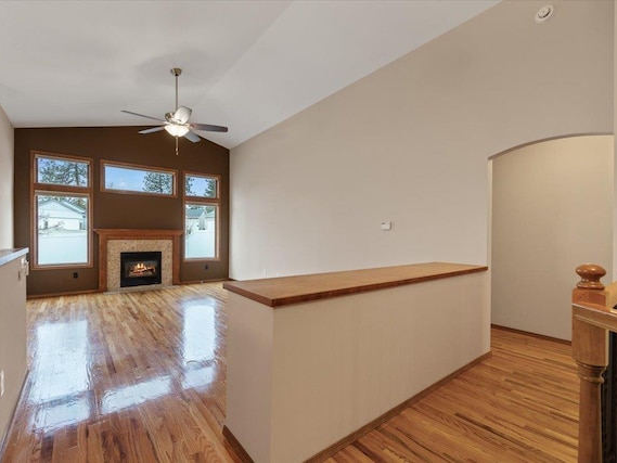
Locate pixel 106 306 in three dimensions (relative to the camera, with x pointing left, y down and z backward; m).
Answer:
(3.47, 1.28, -5.26)

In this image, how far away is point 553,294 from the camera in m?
3.88

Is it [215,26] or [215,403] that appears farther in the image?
[215,26]

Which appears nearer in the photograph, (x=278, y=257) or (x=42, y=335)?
(x=42, y=335)

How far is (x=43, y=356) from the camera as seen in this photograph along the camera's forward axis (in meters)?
3.11

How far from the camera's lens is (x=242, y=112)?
626cm

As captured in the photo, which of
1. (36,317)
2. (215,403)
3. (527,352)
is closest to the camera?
(215,403)

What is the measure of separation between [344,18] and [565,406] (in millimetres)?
4119

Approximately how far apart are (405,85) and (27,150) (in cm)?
664

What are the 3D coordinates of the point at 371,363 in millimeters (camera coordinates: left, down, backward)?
(-397, 847, -2047)

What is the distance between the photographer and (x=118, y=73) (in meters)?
4.09

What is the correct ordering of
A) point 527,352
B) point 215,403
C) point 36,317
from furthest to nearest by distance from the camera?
1. point 36,317
2. point 527,352
3. point 215,403

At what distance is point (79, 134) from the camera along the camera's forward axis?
616 centimetres

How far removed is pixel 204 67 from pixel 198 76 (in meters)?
0.31

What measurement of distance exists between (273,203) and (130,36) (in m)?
3.76

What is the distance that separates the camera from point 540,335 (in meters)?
3.97

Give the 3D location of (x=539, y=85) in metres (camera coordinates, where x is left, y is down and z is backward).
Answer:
(-2.09, -1.33, -2.98)

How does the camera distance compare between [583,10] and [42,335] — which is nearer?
[583,10]

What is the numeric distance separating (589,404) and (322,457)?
4.24 ft

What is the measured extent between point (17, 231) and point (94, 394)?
5015mm

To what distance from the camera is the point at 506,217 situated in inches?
170

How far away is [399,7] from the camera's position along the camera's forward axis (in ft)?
10.8

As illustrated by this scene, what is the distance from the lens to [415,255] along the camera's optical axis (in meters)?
3.94
